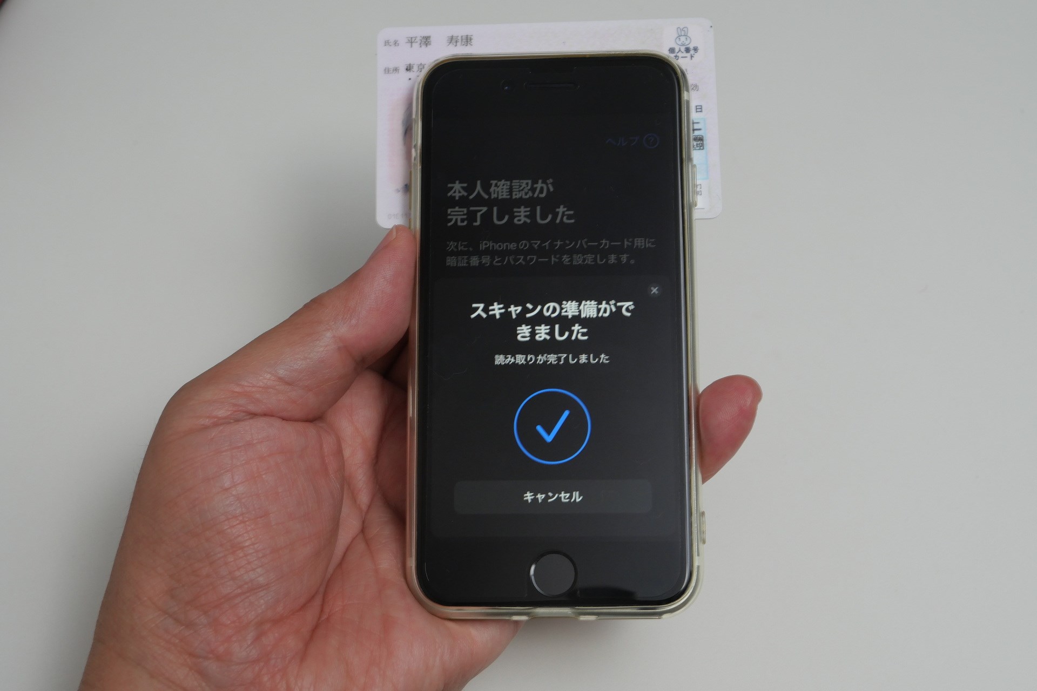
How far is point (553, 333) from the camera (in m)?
0.398
